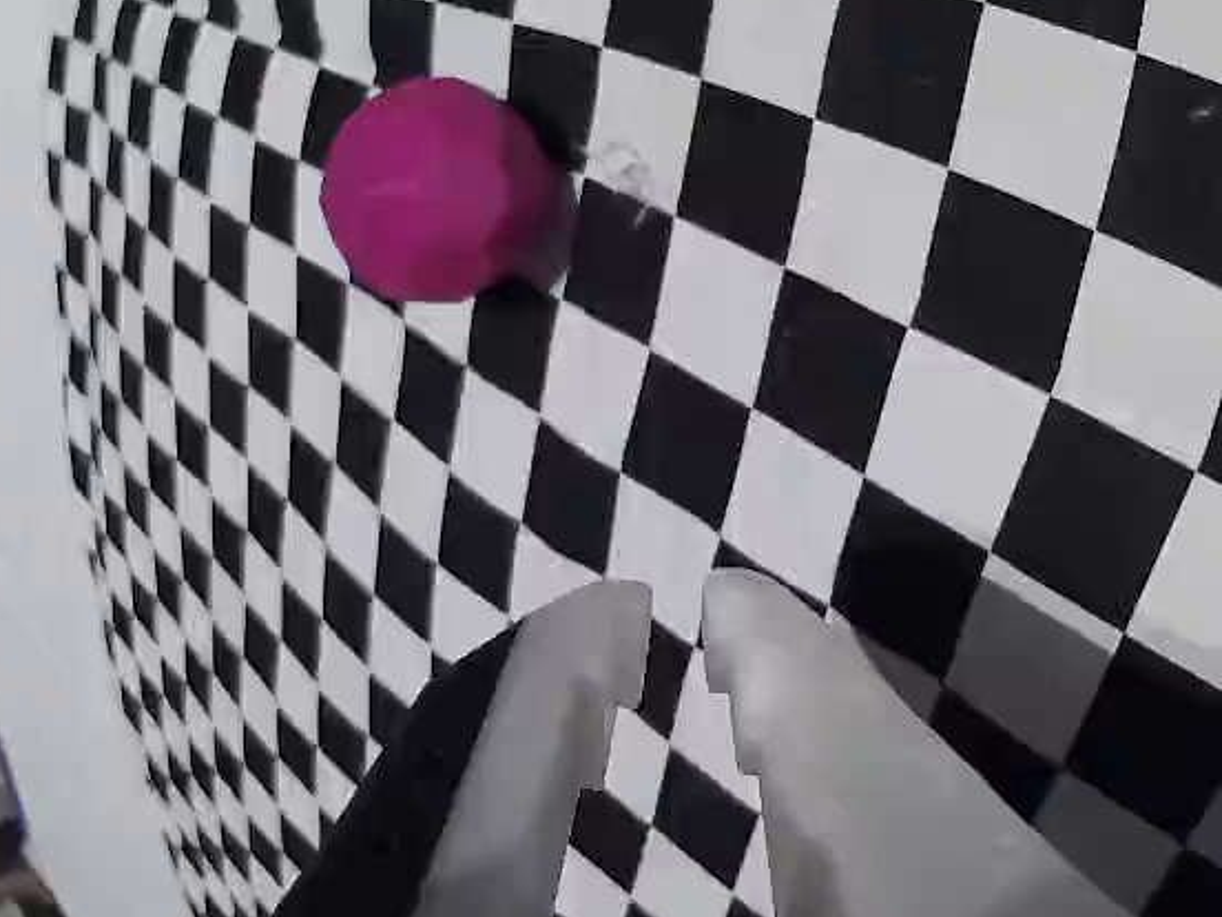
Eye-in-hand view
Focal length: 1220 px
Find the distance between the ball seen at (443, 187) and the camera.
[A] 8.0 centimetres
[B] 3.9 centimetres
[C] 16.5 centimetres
[C] 16.5 centimetres
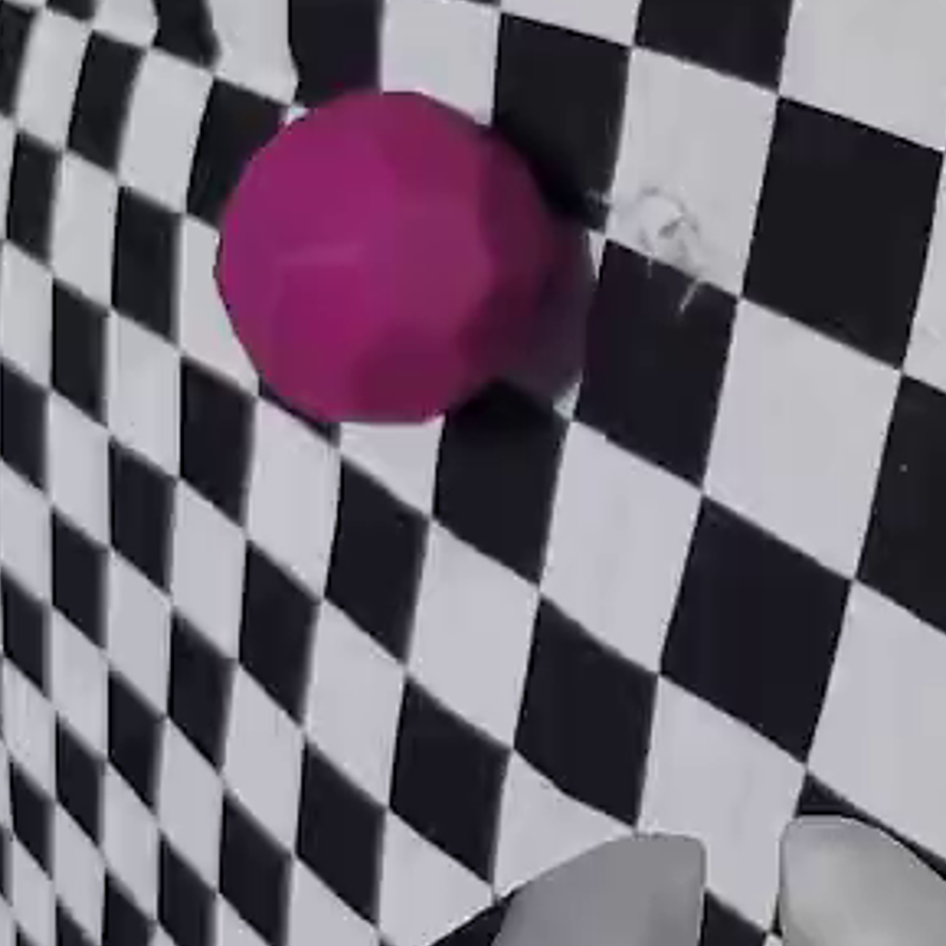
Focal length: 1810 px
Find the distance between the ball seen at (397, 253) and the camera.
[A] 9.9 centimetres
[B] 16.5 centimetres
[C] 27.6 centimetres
[B] 16.5 centimetres
